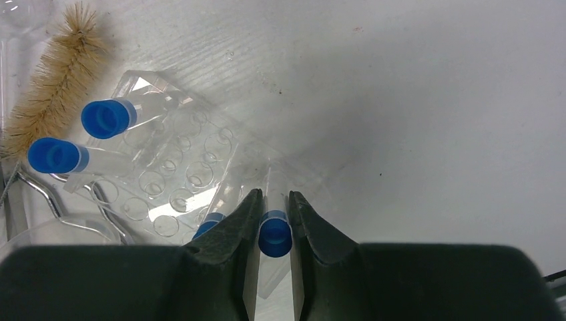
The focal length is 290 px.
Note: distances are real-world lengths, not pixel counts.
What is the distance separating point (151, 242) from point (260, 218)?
12.7cm

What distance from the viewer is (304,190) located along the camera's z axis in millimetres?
199

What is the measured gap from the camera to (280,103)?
183 mm

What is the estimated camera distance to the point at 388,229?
0.211 metres

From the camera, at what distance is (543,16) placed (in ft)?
0.578

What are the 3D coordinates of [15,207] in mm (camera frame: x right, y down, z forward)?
(-176, 32, 190)

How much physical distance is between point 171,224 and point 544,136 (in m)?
0.265

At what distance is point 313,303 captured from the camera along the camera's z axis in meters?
0.058

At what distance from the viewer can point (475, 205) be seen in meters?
0.209

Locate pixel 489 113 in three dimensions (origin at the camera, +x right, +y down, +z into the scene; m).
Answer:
(0.139, -0.031, 0.191)

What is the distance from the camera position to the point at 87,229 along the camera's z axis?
0.649 ft

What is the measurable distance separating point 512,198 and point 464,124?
7.2 centimetres

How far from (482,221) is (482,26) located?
0.135 m

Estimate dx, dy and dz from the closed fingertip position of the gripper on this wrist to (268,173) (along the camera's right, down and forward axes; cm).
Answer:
(-0.5, -0.9, 4.5)

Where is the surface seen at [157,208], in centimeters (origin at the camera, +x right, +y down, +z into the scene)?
(-8.4, 3.3, 19.7)

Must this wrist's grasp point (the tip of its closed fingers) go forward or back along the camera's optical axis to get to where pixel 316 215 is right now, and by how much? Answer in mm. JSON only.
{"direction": "back", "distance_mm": 44}

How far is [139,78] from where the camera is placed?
0.174 m

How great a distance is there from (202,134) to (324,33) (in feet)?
0.319

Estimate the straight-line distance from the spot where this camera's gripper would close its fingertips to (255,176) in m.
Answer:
0.048

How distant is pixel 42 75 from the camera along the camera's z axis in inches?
6.48

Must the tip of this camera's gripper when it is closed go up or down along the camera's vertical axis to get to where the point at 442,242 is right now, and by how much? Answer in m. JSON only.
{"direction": "down", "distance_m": 0.044}

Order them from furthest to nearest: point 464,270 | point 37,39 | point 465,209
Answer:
1. point 465,209
2. point 37,39
3. point 464,270

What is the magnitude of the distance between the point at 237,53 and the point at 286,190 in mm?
93

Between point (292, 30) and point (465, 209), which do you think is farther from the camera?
point (465, 209)

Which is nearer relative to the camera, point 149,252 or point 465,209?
point 149,252

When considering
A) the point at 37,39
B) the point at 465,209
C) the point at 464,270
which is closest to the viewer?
the point at 464,270
